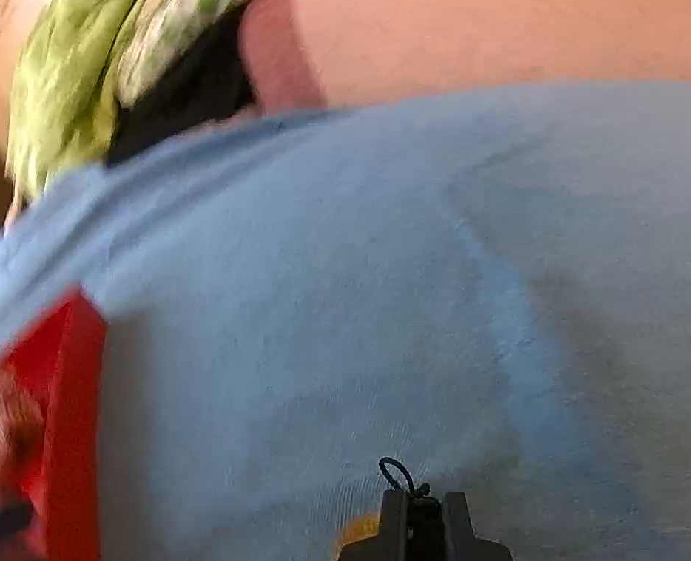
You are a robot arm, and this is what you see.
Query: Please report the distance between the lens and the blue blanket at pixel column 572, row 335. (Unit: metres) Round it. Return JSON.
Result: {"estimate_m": 0.15}
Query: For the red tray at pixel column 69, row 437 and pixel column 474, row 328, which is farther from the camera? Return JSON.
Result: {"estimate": "red tray at pixel column 69, row 437"}
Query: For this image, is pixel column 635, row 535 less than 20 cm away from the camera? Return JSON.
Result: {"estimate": true}
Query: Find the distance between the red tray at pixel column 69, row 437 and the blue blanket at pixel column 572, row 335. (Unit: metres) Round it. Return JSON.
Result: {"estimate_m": 0.24}
